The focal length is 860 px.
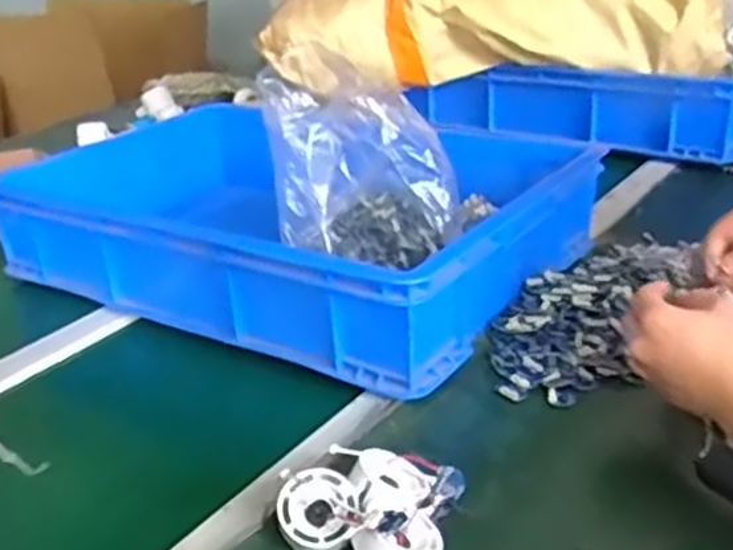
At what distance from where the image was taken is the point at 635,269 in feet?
3.074

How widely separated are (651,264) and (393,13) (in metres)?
0.589

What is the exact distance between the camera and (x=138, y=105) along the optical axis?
5.495 ft

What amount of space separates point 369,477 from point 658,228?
642 mm

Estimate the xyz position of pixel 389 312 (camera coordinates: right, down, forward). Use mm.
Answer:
(18, 31, 704)

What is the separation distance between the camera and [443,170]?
0.824 meters

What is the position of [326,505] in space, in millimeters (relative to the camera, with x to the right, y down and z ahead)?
(-27, 158, 581)

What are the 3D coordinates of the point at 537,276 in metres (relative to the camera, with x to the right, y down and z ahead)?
(0.174, 0.002, 0.900)

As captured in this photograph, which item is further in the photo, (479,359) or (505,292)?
(505,292)

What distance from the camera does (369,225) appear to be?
928mm

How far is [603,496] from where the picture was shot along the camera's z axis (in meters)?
0.652

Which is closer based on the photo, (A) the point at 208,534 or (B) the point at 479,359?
(A) the point at 208,534

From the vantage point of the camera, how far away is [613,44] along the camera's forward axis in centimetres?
131.6

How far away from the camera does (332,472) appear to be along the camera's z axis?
584 millimetres

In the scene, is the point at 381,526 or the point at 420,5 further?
the point at 420,5

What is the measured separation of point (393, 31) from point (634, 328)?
2.622ft

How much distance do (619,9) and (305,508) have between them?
3.240 feet

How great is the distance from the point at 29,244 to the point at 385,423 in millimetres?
518

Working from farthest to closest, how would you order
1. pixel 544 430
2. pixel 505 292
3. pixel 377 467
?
pixel 505 292 > pixel 544 430 > pixel 377 467

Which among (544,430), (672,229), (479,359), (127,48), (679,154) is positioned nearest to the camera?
(544,430)

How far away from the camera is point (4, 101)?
2.495m

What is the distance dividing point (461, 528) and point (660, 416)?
237mm

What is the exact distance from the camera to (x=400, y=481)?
1.999 ft
